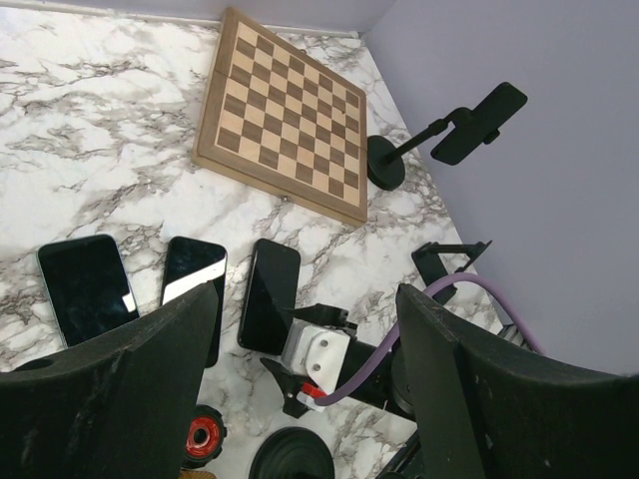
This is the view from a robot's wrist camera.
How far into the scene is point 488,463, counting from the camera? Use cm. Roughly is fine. 7
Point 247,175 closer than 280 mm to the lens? No
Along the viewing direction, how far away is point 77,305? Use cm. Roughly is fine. 37
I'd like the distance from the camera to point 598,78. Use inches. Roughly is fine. 25
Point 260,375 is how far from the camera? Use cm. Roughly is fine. 47
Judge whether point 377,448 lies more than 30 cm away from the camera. Yes
